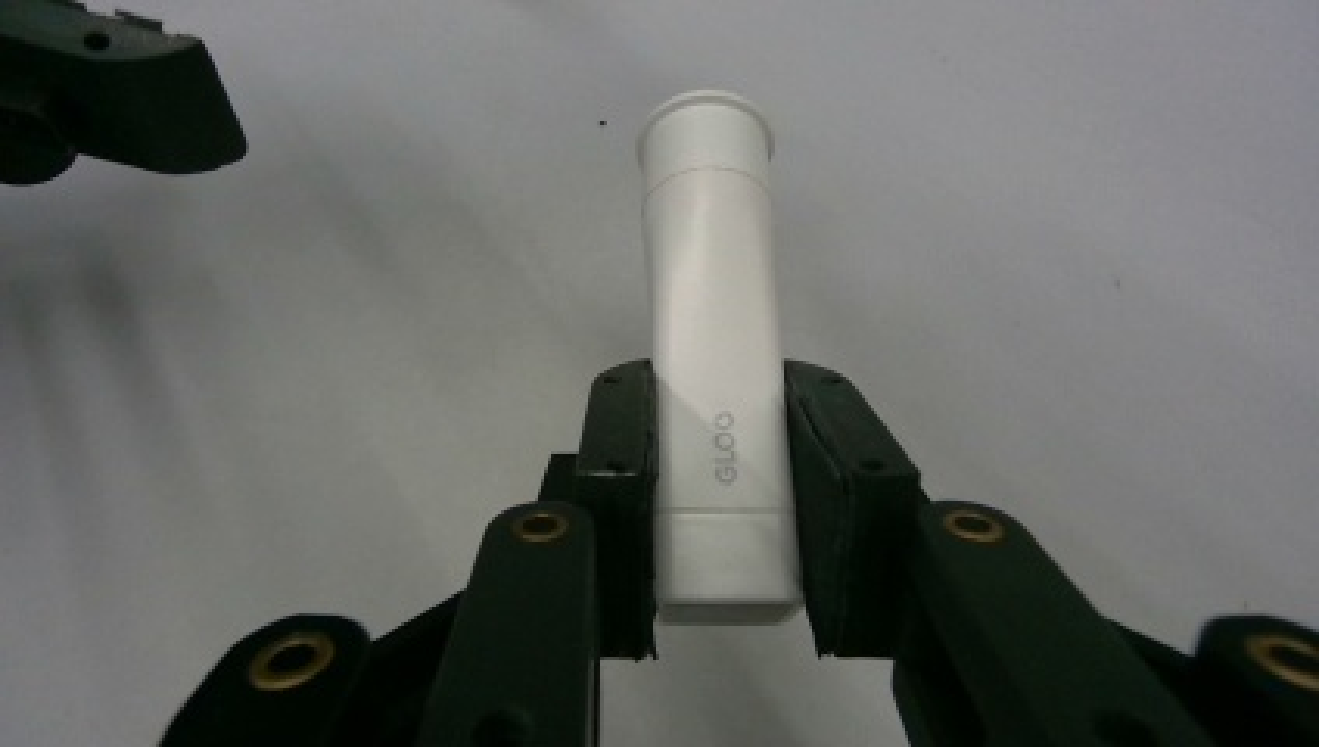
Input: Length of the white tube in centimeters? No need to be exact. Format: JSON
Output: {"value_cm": 7}
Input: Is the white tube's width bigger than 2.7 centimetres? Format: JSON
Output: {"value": false}
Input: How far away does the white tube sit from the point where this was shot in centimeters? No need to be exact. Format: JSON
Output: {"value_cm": 8}
